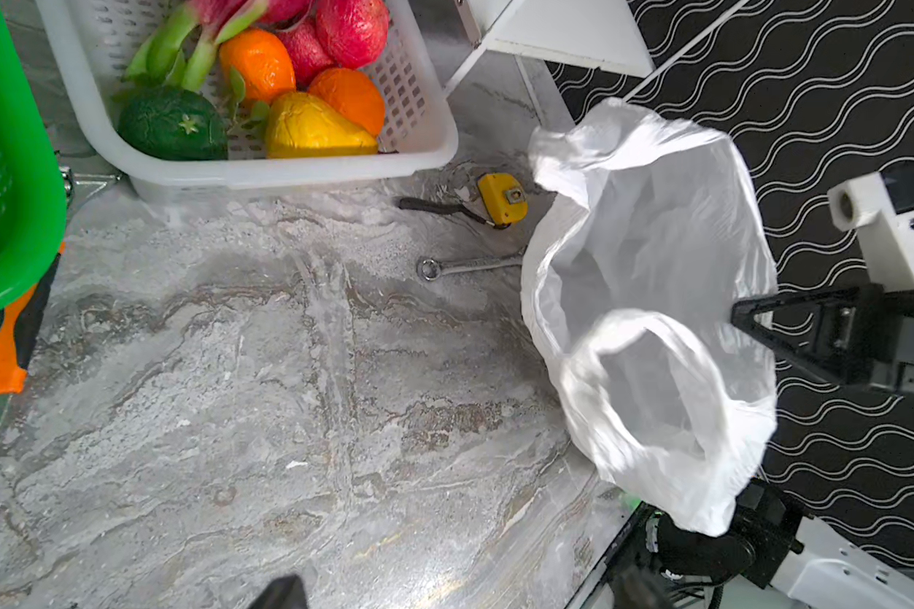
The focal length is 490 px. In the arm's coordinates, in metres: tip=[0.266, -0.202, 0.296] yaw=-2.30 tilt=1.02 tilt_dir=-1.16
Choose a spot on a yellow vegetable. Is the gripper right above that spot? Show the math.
Yellow vegetable: pixel (309, 132)
Spot straight below the gripper: (204, 576)
Error right in the image: about 0.006 m
Error up in the image: about 0.279 m
Image right, in the arm's axes = (cos(yaw), sin(yaw)) = (cos(-2.30), sin(-2.30)) = (-0.666, -0.746)
Image up, in the arm's axes = (-sin(yaw), cos(yaw)) = (0.746, -0.666)
Move = error right * image right + error up * image up = 0.006 * (-0.666, -0.746) + 0.279 * (0.746, -0.666) = (0.204, -0.190) m
Target = tip + move = (0.266, -0.202) + (0.204, -0.190) = (0.470, -0.392) m
Distance to move = sqrt(0.204^2 + (-0.190)^2) = 0.279 m
Lined up (within 0.02 m)? 0.279 >= 0.02, so no
